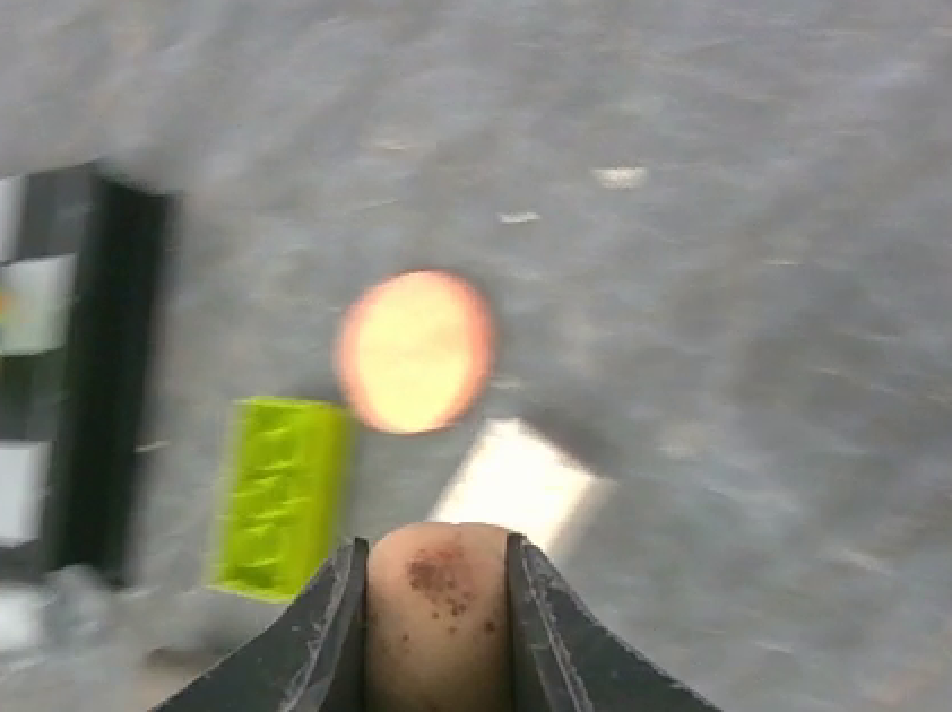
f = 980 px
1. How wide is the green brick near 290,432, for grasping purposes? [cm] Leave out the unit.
3.8
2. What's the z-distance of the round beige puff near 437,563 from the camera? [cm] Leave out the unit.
13.0
